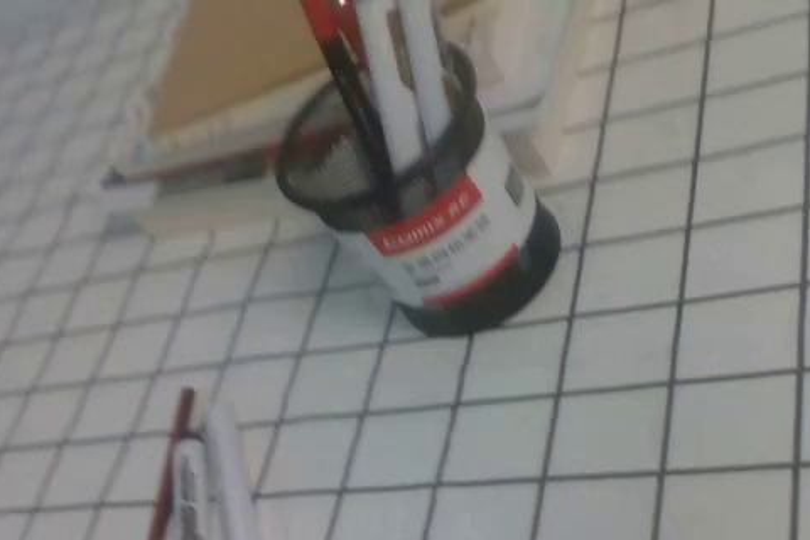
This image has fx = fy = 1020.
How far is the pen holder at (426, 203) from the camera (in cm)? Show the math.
True size: about 7.7 cm
Opposite edges: (340, 243), (507, 153)
Apparent size = sqrt((507 - 340)^2 + (243 - 153)^2) = 190 px
Depth = focal length * true size / apparent size = 1020 * 7.7 / 190 = 41.3 cm
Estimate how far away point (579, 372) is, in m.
0.42
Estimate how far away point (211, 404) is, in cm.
51.5
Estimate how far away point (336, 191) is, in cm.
42.7
